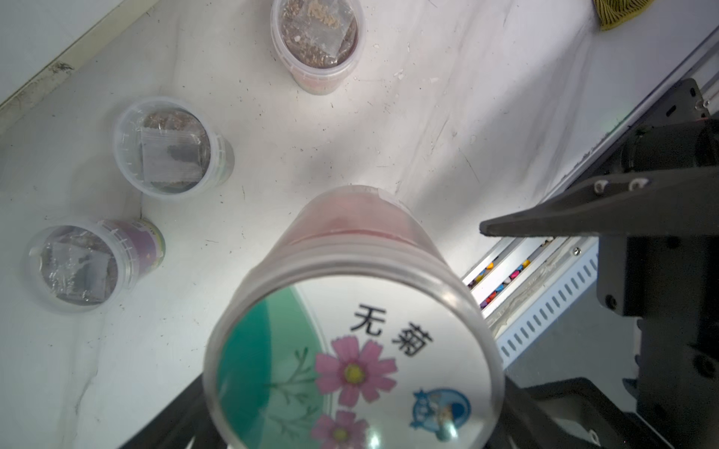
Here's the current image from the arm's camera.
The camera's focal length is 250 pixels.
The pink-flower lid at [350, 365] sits 62 mm from the camera.
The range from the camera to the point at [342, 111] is 256 mm.
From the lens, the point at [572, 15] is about 280 mm away.
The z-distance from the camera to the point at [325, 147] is 258 mm.
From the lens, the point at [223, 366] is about 62 mm away.
